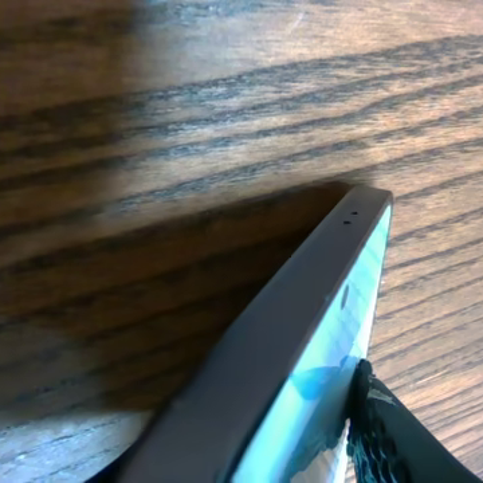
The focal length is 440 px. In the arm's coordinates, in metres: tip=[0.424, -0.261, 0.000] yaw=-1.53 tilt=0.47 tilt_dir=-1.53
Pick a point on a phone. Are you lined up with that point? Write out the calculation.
Phone: pixel (305, 302)
Going straight down, the gripper lands at: (272, 372)
Error right in the picture ~ -0.005 m, after correcting for the viewing angle (in raw pixels, the point is right of the landing spot)
Error up in the picture ~ 0.035 m
Picture right, in the arm's axes = (cos(yaw), sin(yaw)) = (cos(-1.53), sin(-1.53)) = (0.041, -0.999)
Picture up, in the arm's axes = (-sin(yaw), cos(yaw)) = (0.999, 0.041)
Move = error right * picture right + error up * picture up = -0.005 * (0.041, -0.999) + 0.035 * (0.999, 0.041) = (0.035, 0.006) m
Goal = tip + move = (0.424, -0.261) + (0.035, 0.006) = (0.459, -0.255) m
Length of the move = sqrt(0.035**2 + 0.006**2) = 0.036 m
Lined up (within 0.02 m)? 0.036 >= 0.02, so no
